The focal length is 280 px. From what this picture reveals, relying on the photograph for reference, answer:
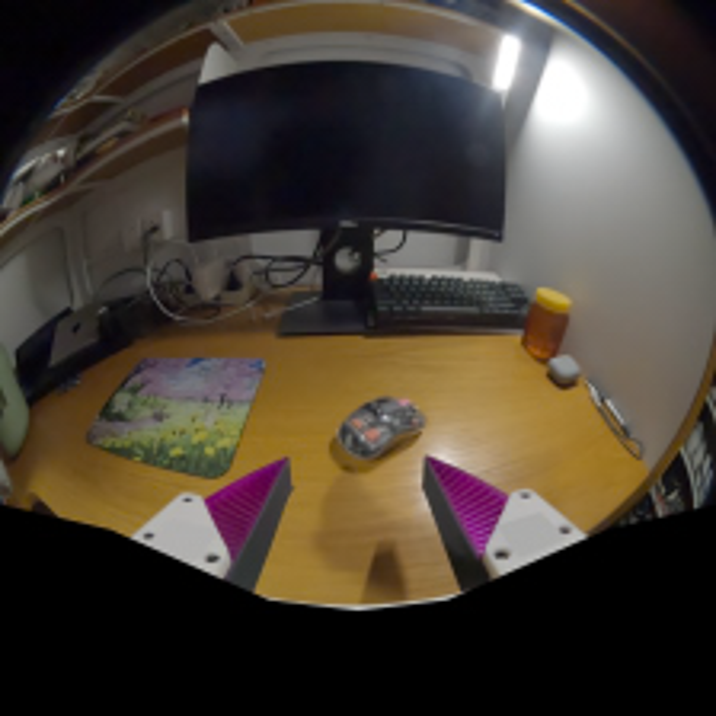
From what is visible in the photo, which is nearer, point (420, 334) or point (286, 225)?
point (286, 225)

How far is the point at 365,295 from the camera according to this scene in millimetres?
567

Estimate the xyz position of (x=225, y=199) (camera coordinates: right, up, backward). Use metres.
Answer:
(-0.213, 0.251, -0.358)

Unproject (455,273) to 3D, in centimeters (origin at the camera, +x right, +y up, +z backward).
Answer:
(23.6, 20.3, -63.2)

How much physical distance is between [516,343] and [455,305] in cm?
14.5

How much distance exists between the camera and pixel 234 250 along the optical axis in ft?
1.95

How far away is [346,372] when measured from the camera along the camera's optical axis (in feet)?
1.30

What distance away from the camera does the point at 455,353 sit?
444mm

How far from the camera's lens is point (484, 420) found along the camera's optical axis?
318mm

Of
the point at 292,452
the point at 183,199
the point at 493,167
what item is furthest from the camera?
the point at 183,199

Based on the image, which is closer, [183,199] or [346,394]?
[346,394]

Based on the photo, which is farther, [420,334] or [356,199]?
[420,334]

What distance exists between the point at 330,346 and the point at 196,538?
39.1 cm

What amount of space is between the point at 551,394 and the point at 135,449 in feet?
1.91

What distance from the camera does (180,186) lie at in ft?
1.69

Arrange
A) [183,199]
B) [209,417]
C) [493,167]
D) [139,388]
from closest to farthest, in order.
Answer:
[209,417] < [139,388] < [493,167] < [183,199]

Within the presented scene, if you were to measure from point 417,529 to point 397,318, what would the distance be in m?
0.34

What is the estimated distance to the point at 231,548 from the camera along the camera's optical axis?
0.229 feet

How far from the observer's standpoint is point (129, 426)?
0.27m

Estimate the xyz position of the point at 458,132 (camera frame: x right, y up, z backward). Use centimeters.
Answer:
(16.8, 37.7, -32.9)

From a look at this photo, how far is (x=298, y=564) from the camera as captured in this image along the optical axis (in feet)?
0.57

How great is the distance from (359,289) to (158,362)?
1.365 ft

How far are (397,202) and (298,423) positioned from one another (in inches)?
14.06
